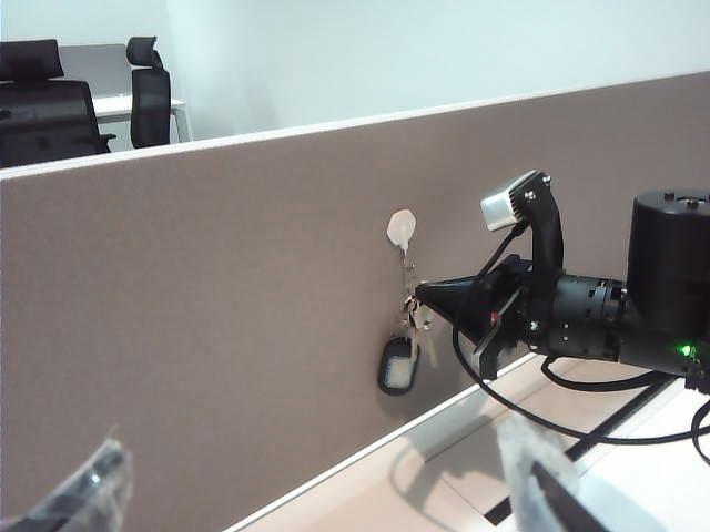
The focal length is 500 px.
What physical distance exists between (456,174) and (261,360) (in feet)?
0.774

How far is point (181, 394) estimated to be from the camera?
1.173 ft

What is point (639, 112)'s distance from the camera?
24.26 inches

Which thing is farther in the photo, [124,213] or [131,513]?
[131,513]

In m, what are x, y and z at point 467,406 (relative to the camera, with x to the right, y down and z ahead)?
(0.121, 0.163, 0.593)

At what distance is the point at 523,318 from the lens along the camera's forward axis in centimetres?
35.0

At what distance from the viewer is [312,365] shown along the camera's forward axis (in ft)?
1.397

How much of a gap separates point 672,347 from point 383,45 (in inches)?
68.71

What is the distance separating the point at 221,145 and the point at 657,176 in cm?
63.4

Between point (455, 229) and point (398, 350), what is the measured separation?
0.128m

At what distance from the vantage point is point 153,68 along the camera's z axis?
9.803 feet

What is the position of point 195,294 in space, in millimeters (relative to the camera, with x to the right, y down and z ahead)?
(-113, 18, 338)

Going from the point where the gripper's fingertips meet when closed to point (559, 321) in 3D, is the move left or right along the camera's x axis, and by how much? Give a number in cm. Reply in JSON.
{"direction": "right", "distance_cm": 14.0}

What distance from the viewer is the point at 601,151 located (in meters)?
0.593

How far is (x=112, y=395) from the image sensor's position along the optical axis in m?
0.326

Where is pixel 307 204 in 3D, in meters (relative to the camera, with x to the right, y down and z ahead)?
(-0.042, -0.046, 0.369)

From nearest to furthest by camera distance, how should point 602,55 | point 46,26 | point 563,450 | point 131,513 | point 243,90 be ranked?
1. point 131,513
2. point 563,450
3. point 602,55
4. point 243,90
5. point 46,26

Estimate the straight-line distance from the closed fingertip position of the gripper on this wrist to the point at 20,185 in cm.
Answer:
24.5

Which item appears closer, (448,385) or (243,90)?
(448,385)

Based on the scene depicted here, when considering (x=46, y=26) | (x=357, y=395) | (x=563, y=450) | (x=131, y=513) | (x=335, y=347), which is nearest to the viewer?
(x=131, y=513)

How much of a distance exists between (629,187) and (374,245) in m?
0.426

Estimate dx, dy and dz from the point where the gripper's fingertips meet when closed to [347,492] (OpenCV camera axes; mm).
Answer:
(-7, 180, 394)

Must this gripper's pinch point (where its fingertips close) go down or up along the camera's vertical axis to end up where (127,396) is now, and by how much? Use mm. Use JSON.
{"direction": "down", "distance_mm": 47}

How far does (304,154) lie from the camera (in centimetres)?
35.3

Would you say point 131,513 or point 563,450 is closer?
point 131,513

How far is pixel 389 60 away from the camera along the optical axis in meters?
1.812

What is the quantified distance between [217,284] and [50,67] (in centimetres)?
232.3
